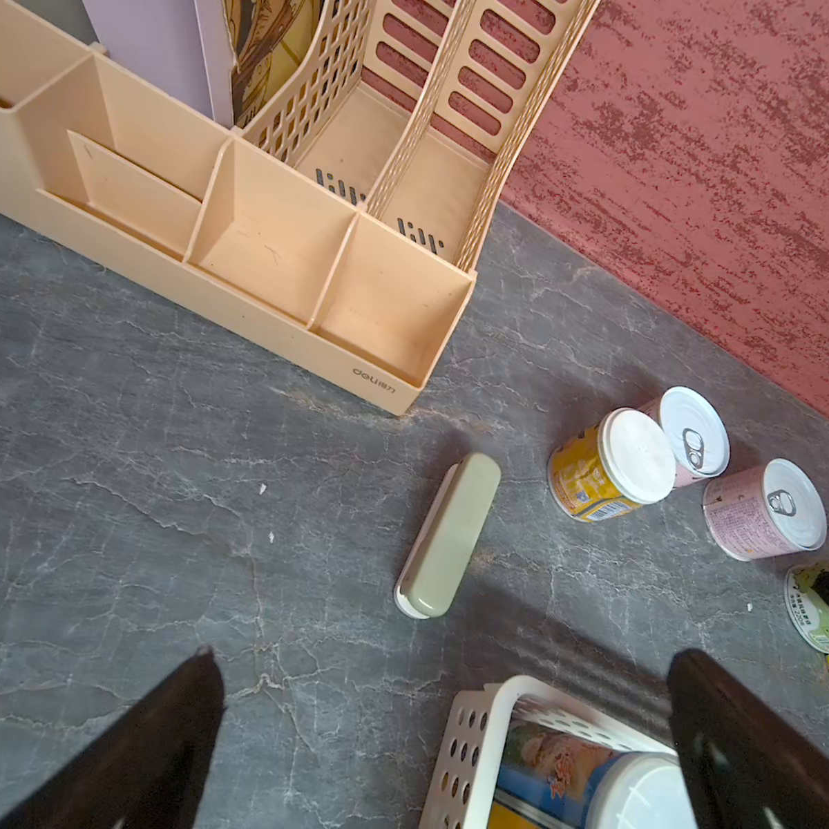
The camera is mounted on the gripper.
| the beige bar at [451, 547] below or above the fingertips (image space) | above |
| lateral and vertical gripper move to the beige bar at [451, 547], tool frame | right by 0.4 centimeters, down by 11.2 centimeters |
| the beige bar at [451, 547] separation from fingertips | 19.5 centimeters |
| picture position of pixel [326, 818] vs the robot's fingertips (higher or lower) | lower |
